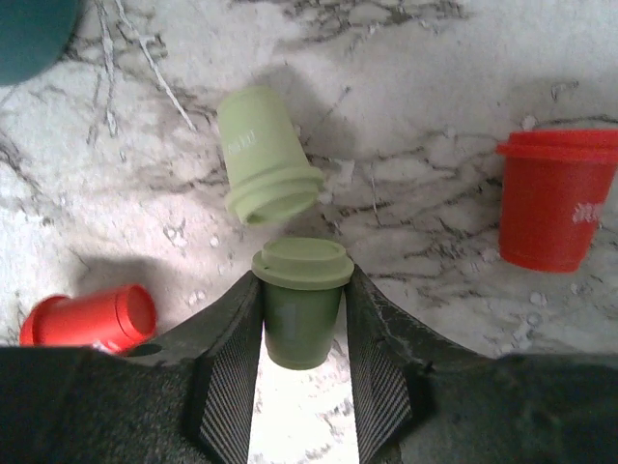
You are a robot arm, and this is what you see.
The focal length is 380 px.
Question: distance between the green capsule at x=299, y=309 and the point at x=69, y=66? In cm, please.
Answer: 15.2

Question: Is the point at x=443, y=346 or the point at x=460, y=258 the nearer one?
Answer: point at x=443, y=346

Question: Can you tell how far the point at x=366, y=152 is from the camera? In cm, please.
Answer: 14.8

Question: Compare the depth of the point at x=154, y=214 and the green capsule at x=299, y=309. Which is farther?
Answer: point at x=154, y=214

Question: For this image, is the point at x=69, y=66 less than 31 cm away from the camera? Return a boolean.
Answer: True

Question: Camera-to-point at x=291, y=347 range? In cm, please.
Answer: 13.5

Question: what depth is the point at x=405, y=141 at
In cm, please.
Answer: 14.5

